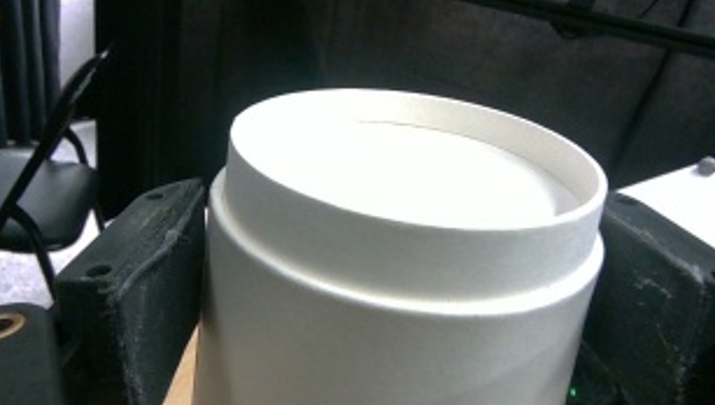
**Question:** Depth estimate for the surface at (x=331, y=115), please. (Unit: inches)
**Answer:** Somewhere near 4.4in.

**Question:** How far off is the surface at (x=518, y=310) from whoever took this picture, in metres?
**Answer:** Looks like 0.068m.

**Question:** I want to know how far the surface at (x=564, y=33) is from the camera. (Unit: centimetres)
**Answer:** 106.3cm.

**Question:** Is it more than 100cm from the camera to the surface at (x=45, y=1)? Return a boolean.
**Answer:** True

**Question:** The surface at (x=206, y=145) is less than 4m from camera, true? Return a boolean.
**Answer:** True

